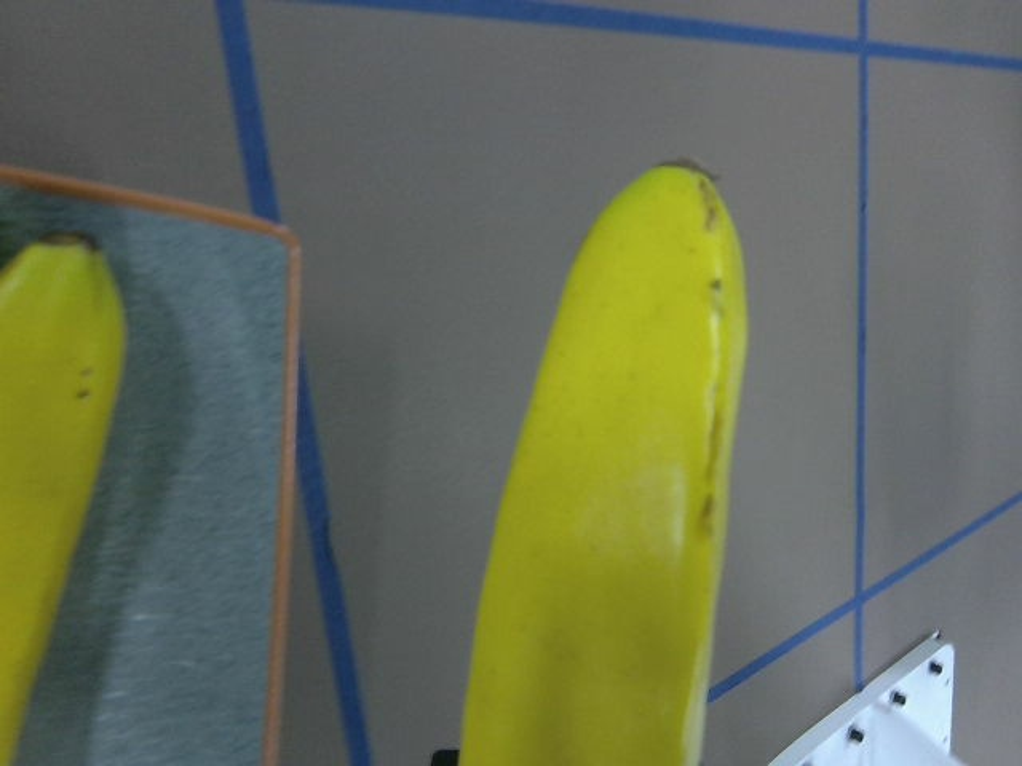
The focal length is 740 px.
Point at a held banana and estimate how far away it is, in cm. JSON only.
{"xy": [615, 511], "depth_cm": 11.5}
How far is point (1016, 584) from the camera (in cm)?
74.9
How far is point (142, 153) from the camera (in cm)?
25.3
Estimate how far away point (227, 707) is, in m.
0.24
